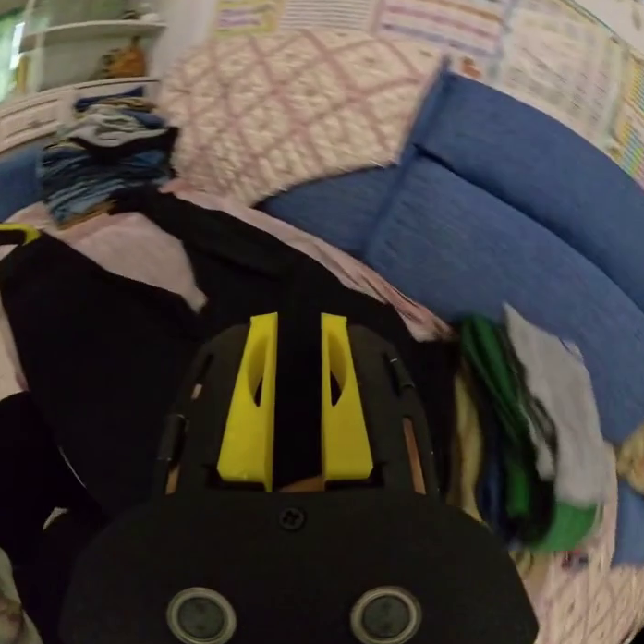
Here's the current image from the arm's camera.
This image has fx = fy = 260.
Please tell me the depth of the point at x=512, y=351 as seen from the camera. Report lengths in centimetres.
40.3cm or so.
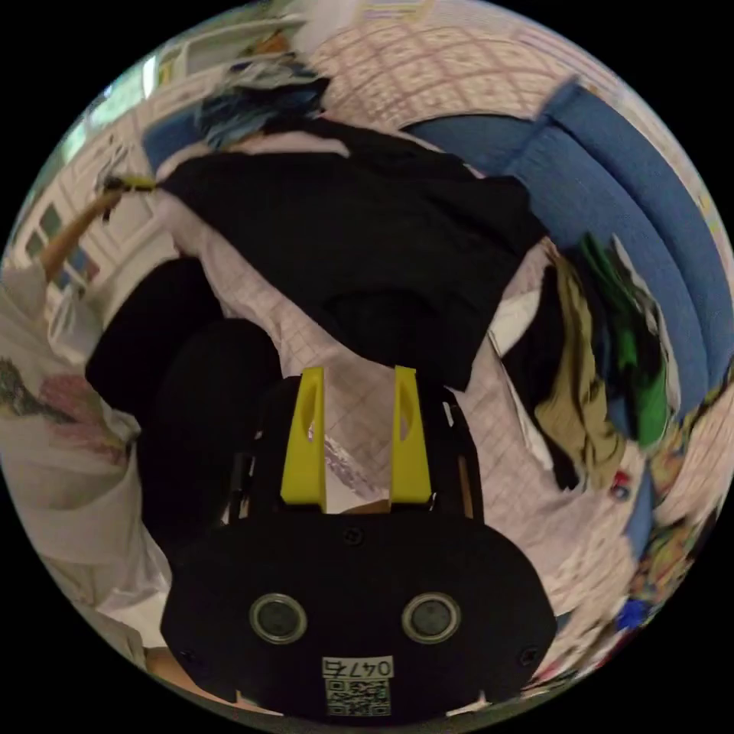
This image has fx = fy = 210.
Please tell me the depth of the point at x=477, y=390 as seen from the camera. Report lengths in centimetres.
30.2cm or so.
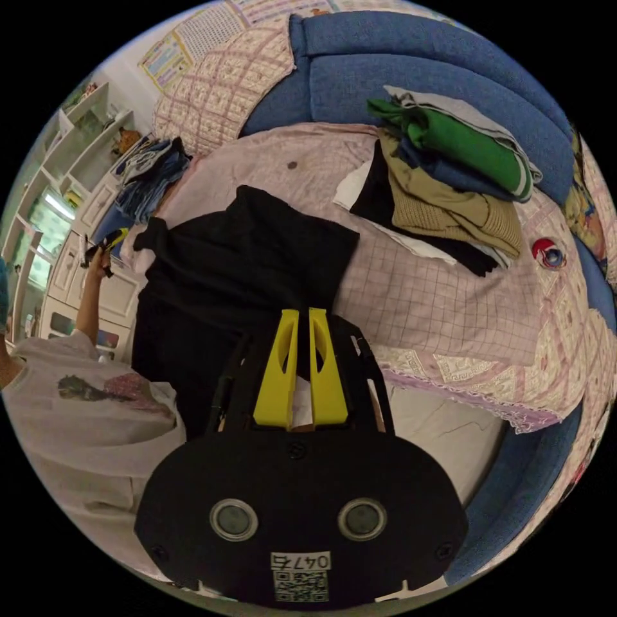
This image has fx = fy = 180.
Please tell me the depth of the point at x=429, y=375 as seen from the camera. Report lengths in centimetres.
33.2cm or so.
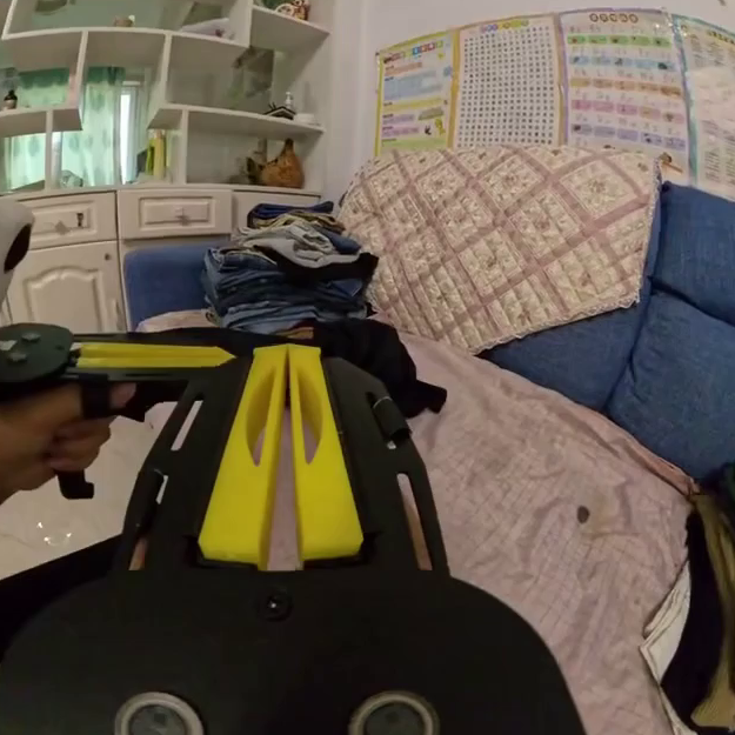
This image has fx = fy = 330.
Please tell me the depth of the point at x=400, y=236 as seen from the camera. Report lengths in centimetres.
116.9cm or so.
